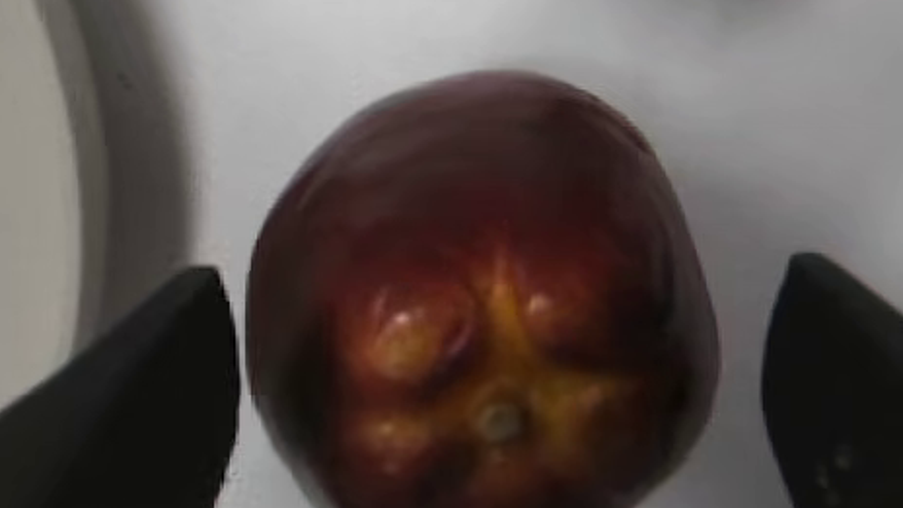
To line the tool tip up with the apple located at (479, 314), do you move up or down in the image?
Up
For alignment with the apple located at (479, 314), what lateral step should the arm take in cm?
0.3cm to the left
